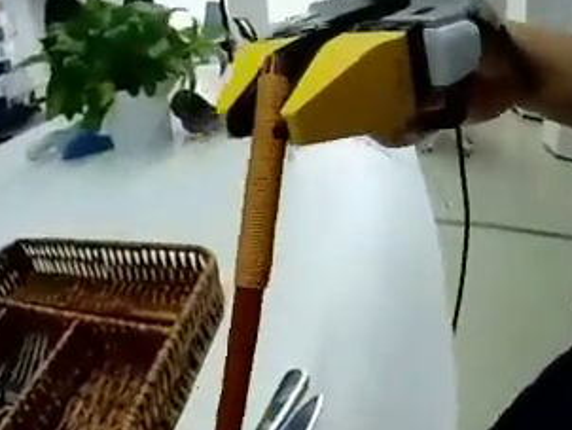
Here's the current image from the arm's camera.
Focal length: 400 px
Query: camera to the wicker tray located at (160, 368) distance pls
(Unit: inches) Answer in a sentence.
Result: In this image, the depth of the wicker tray located at (160, 368) is roughly 8.6 inches.
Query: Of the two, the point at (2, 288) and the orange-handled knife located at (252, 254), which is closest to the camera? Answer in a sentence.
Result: Between the point at (2, 288) and the orange-handled knife located at (252, 254), the one more in the foreground is the orange-handled knife located at (252, 254).
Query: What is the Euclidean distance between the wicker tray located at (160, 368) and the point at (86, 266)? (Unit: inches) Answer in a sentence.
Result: The estimated distance from the point at (86, 266) to the wicker tray located at (160, 368) is 7.7 inches.
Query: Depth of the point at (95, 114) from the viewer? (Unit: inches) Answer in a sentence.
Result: Along the camera's viewing axis, the point at (95, 114) is 26.9 inches out.
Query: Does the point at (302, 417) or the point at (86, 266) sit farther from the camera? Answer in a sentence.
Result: Out of the point at (302, 417) and the point at (86, 266), the one further from the camera is the point at (86, 266).
